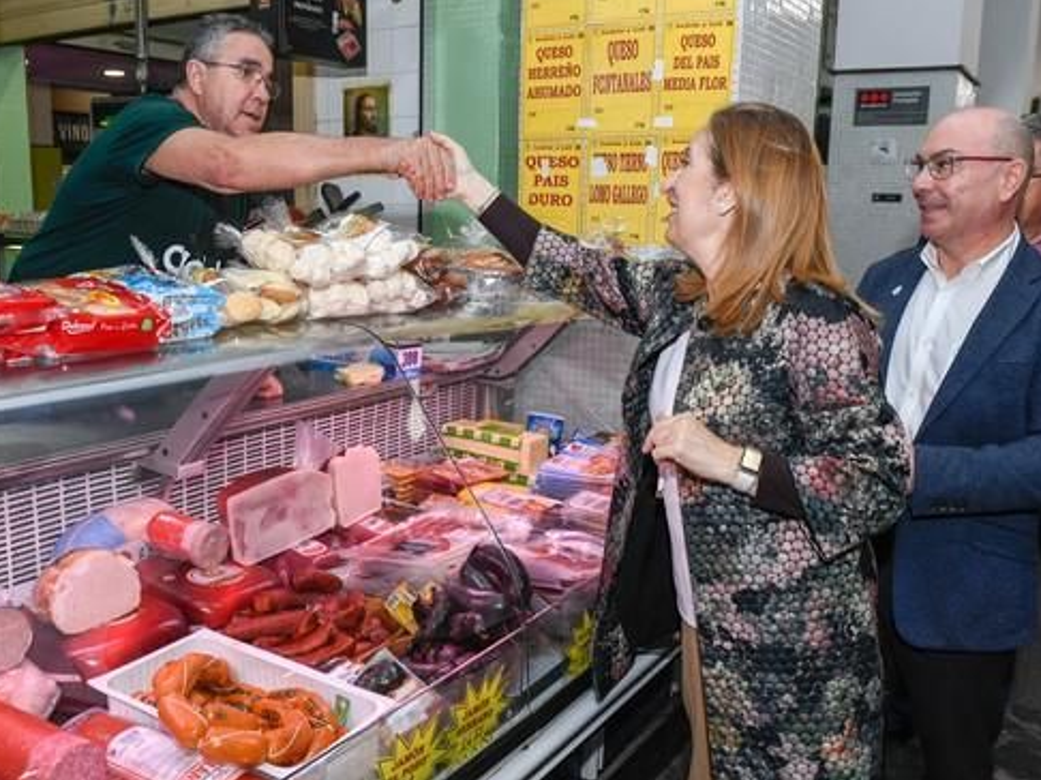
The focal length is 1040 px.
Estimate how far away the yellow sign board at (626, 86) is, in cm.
360.5
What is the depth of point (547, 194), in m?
3.832
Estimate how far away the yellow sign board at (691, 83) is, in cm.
346.7
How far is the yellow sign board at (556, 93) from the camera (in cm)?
375.0
